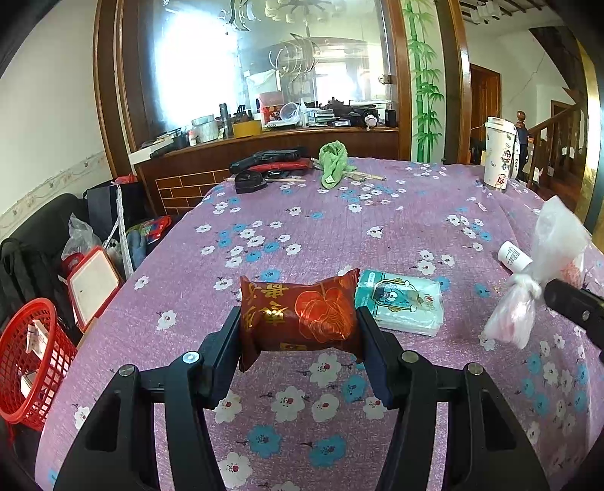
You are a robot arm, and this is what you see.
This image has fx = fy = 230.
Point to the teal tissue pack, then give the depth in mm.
(400, 308), 167 millimeters
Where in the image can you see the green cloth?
(332, 162)
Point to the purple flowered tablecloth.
(340, 234)
